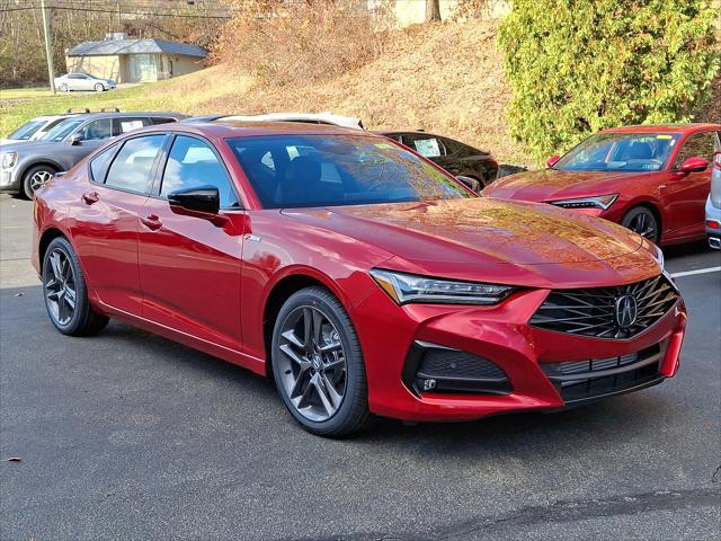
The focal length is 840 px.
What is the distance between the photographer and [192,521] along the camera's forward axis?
3.31 m

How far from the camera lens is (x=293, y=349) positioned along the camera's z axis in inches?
167

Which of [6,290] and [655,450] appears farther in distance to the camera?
[6,290]

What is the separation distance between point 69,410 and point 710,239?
5847mm

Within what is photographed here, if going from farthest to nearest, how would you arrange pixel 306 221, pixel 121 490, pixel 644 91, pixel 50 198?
pixel 644 91
pixel 50 198
pixel 306 221
pixel 121 490

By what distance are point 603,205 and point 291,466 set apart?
5685 millimetres

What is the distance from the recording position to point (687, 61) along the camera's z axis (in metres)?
13.5

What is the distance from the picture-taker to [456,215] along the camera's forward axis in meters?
4.46

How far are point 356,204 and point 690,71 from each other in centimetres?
1080

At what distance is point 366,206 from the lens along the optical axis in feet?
15.0

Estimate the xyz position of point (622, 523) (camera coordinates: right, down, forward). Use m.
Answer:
(1.01, 0.97, 3.24)

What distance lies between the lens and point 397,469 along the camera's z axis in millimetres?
3764

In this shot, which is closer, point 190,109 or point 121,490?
point 121,490

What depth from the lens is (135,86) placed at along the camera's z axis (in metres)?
66.5

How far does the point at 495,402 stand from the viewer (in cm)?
360

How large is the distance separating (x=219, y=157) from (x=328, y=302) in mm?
1380

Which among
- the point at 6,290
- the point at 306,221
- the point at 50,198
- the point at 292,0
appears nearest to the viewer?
the point at 306,221

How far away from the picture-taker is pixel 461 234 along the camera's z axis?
4.01 m

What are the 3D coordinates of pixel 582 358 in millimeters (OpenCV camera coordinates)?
(969, 385, 3660)

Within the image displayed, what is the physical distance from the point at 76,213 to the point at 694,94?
443 inches

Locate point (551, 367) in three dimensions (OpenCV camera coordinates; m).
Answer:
(0.82, 0.42, 3.61)

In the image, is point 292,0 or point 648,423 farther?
point 292,0

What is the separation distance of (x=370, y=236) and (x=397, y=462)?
105 cm
